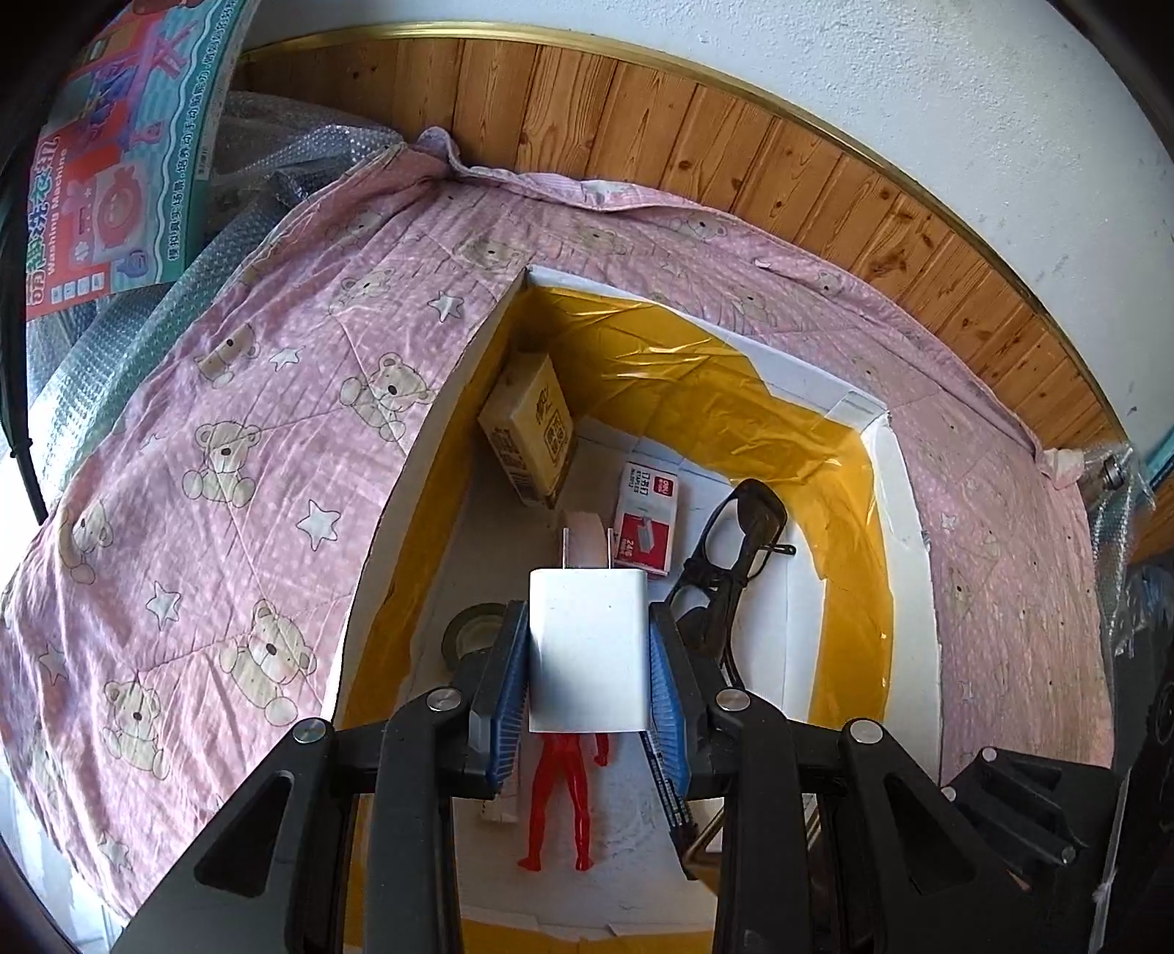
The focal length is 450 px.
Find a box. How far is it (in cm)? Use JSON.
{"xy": [523, 419], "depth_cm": 21.8}
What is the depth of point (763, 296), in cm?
45.4
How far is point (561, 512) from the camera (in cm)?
27.1
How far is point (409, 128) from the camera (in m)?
0.403
